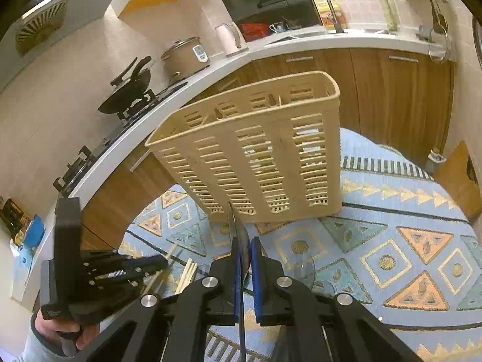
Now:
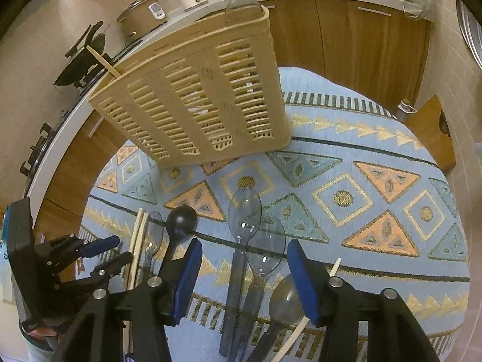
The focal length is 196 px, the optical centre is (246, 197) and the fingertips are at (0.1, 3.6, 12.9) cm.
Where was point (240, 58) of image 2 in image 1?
[312, 132]
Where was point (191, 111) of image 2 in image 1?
[256, 175]
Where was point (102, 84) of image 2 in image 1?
[164, 132]
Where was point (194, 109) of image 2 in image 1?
[260, 174]
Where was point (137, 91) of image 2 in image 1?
[205, 148]
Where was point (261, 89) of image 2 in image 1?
[325, 161]
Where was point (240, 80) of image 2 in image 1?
[308, 151]
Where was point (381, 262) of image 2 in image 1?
[416, 318]
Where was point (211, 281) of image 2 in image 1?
[257, 337]
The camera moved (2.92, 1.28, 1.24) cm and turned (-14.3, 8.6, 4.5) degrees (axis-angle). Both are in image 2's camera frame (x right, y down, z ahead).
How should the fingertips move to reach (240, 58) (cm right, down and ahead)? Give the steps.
Same point in image 1: (312, 132)
Lens distortion: too large to triangulate
Estimated depth ≈ 11.4 cm
Right of the camera ≈ -0.4 cm
Down from the camera ≈ -9.8 cm
From the fingertips = (right, down, depth) − fingertips = (-0.4, -9.8, 11.4) − (0.1, 3.6, 12.9) = (-0.5, -13.4, -1.5) cm
Would the fingertips close on that exact spot? no
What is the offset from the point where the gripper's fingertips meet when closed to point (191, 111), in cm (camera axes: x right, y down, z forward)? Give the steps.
Same point in image 1: (256, 175)
Lens distortion: too large to triangulate
Estimated depth ≈ 16.0 cm
Right of the camera ≈ -5.0 cm
Down from the camera ≈ -7.7 cm
From the fingertips = (right, down, depth) − fingertips = (-5.0, -7.7, 16.0) − (0.1, 3.6, 12.9) = (-5.1, -11.3, 3.1) cm
Would the fingertips close on that exact spot? no
